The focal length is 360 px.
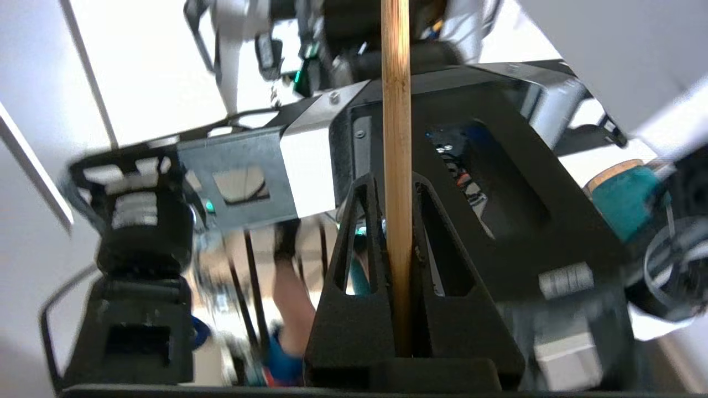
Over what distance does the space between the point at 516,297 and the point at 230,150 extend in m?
0.304

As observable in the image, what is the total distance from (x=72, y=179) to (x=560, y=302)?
1.499 ft

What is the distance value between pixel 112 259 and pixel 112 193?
0.075 meters

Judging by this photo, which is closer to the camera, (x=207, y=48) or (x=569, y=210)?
(x=569, y=210)

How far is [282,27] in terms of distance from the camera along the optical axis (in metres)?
0.664

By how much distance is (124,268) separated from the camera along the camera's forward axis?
13.40 inches

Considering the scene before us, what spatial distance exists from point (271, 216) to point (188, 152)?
0.438 feet

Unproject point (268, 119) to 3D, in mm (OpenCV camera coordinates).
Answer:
(-89, -92, 387)

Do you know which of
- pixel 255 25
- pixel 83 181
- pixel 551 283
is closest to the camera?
pixel 551 283

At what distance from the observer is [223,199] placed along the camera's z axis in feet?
1.429

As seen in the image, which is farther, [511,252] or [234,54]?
[234,54]

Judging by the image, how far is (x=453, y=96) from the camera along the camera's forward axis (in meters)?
0.398

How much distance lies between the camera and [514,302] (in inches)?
9.34

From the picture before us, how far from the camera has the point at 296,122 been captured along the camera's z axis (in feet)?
1.253

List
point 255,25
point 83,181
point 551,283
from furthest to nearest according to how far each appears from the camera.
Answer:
point 255,25, point 83,181, point 551,283

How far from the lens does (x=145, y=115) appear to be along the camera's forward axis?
103.4 cm

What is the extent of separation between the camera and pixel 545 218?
0.295 metres

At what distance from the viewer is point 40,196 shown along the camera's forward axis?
1.766 ft

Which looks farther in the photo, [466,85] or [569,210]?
[466,85]

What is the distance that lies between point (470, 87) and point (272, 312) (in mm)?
1308

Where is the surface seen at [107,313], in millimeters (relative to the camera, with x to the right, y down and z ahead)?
(-210, 94, 310)

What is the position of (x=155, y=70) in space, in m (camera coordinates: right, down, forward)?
(-0.507, -0.348, 0.929)

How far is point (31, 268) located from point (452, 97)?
1.969 ft
